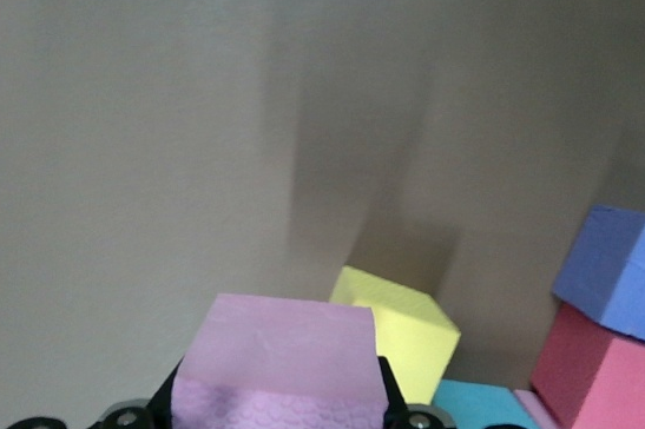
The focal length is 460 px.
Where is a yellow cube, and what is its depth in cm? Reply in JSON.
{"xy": [399, 331], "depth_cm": 23.0}
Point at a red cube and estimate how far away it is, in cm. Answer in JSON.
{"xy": [604, 383], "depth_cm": 24.8}
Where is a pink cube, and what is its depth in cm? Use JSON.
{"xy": [280, 383], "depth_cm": 12.3}
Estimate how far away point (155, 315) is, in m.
0.287
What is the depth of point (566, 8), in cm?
26.4
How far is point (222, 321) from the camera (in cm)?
15.4
